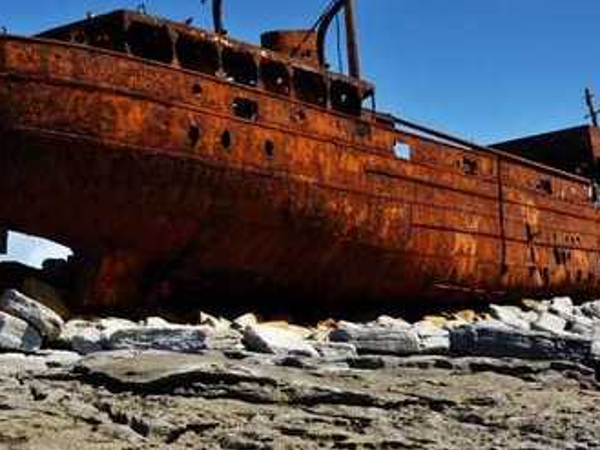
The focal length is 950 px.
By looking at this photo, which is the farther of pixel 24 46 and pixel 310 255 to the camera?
pixel 310 255

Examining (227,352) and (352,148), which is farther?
(352,148)

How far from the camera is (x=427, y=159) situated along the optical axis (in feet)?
62.0

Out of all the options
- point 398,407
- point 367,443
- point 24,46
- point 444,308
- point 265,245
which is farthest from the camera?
point 444,308

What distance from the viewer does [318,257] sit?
16.8 metres

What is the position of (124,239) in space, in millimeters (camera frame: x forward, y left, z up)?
(14488, 2694, -227)

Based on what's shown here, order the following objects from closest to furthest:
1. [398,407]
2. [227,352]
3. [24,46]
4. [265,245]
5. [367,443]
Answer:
[367,443] < [398,407] < [227,352] < [24,46] < [265,245]

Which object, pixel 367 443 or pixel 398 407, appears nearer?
pixel 367 443

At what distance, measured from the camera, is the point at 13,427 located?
639 centimetres

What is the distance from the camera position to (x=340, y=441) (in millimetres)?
6252

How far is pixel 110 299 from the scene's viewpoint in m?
14.7

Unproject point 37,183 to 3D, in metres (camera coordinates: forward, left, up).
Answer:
(13.72, 3.88, 0.62)

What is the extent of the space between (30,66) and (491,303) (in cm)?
1138

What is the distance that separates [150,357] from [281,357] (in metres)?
1.57

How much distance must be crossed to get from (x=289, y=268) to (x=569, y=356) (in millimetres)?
6057

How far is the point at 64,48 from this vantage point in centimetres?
1347

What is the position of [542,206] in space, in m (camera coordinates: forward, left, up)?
(22.13, -5.32, 0.42)

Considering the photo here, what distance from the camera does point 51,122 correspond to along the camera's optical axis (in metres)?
13.4

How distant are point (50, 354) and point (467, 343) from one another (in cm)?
526

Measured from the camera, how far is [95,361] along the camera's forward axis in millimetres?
9745

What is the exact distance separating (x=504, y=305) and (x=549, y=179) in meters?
3.46

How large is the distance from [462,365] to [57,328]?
16.9 feet

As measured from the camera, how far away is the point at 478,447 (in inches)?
249
